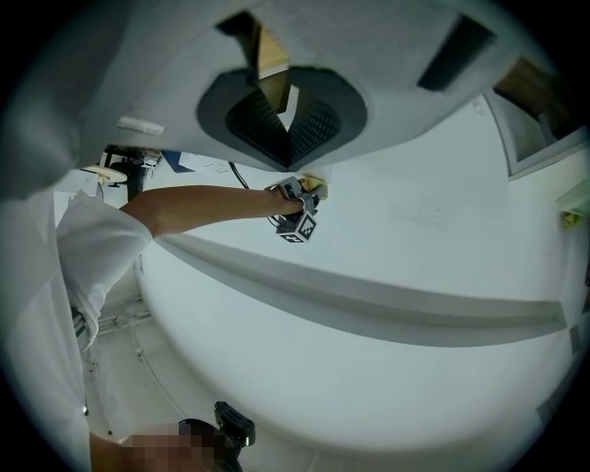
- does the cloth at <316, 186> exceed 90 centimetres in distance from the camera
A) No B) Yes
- A)
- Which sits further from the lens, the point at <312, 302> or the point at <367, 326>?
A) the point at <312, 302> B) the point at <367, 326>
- A)
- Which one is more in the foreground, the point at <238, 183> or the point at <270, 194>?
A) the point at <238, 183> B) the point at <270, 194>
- B)
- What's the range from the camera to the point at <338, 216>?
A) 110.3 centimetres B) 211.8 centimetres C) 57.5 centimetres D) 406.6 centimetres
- C)
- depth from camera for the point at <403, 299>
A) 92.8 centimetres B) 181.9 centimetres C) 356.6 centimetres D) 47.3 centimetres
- D)
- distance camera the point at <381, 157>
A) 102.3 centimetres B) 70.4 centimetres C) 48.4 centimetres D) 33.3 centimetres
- C)
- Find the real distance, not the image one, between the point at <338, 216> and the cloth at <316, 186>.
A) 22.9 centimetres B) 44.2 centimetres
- A)
